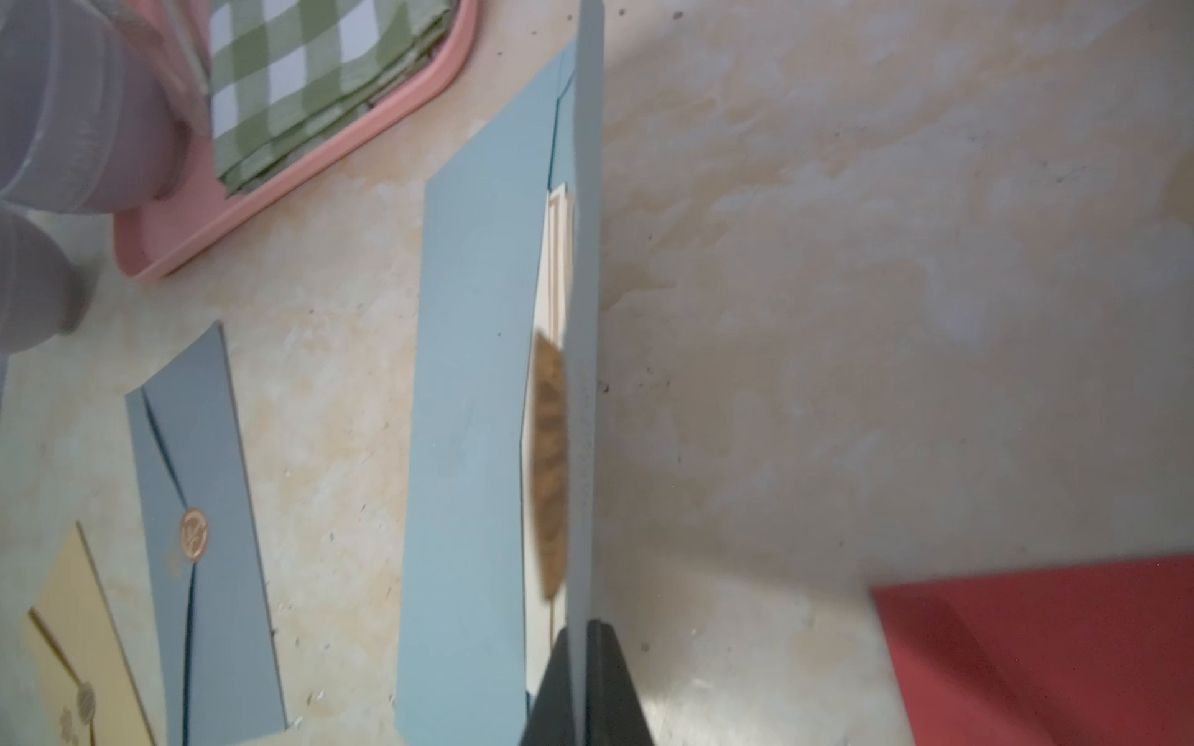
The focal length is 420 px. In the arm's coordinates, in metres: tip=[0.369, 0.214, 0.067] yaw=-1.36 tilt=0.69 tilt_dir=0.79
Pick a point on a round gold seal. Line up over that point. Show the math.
Round gold seal: at (193, 532)
Going straight down, the gripper lands at: (652, 571)
Gap right in the image ≈ -0.279 m
Gap up in the image ≈ -0.013 m, after correcting for the viewing angle (in raw pixels, the point is above the landing spot)
Image right, in the arm's axes = (cos(yaw), sin(yaw)) = (cos(-1.36), sin(-1.36)) = (0.209, -0.978)
Image up, in the arm's axes = (-sin(yaw), cos(yaw)) = (0.978, 0.209)
Move = gap right × image right + gap up × image up = -0.279 × (0.209, -0.978) + (-0.013) × (0.978, 0.209) = (-0.071, 0.270) m
Target = tip + move = (0.369, 0.214) + (-0.071, 0.270) = (0.298, 0.484) m
Distance to move = √((-0.071)² + 0.270²) = 0.279 m
Already lined up (within 0.02 m)? 0.279 ≥ 0.02, so no
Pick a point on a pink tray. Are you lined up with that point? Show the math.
Pink tray: at (163, 231)
Going straight down, the gripper lands at: (652, 571)
Gap right in the image ≈ -0.317 m
Gap up in the image ≈ 0.163 m
Image right, in the arm's axes = (cos(yaw), sin(yaw)) = (cos(-1.36), sin(-1.36)) = (0.209, -0.978)
Image up, in the arm's axes = (-sin(yaw), cos(yaw)) = (0.978, 0.209)
Move = gap right × image right + gap up × image up = -0.317 × (0.209, -0.978) + 0.163 × (0.978, 0.209) = (0.093, 0.344) m
Target = tip + move = (0.369, 0.214) + (0.093, 0.344) = (0.462, 0.558) m
Distance to move = √(0.093² + 0.344²) = 0.356 m
Lined up (within 0.02 m)? 0.356 ≥ 0.02, so no
